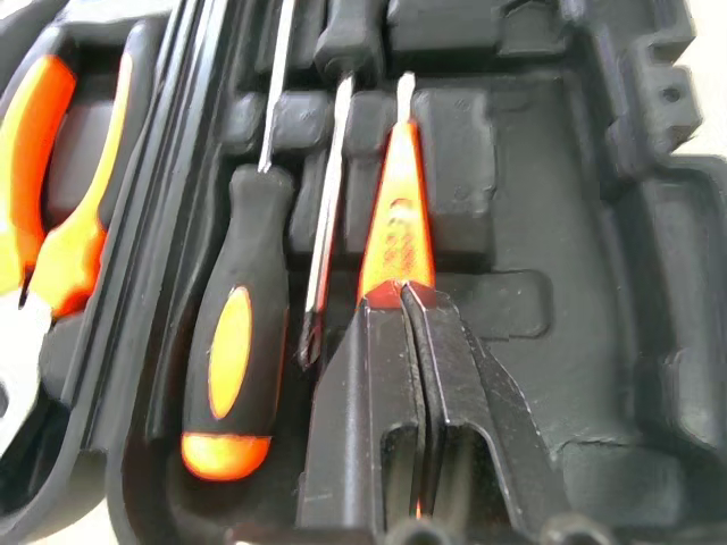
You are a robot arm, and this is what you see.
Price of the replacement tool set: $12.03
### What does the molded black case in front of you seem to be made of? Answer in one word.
Plastic

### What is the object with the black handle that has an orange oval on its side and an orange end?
A screwdriver

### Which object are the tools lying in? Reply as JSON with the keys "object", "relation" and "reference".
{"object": "tools", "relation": "in", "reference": "black case"}

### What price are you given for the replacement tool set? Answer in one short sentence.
The replacement tool set is priced at $12.03.

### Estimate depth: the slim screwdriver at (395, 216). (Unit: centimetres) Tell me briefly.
Somewhere near 10.7 cm.

